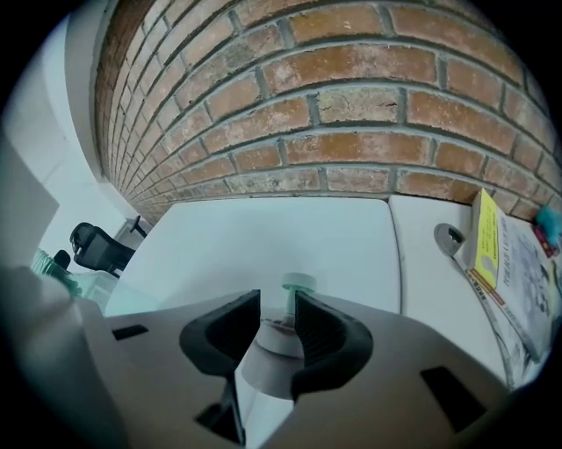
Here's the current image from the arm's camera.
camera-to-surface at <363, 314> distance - 64 mm
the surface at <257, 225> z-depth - 266 mm
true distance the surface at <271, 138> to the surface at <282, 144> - 20 mm
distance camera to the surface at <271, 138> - 200 mm
